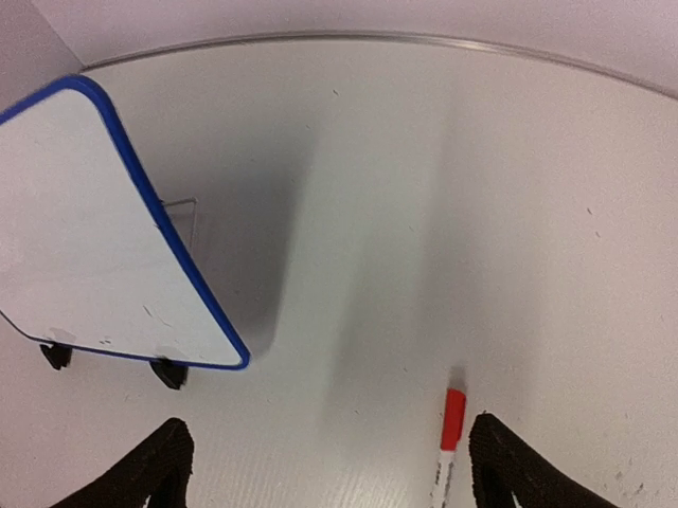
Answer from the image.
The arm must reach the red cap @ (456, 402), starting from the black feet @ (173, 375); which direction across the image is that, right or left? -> Right.
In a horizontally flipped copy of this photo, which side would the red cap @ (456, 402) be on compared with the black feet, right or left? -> Left.
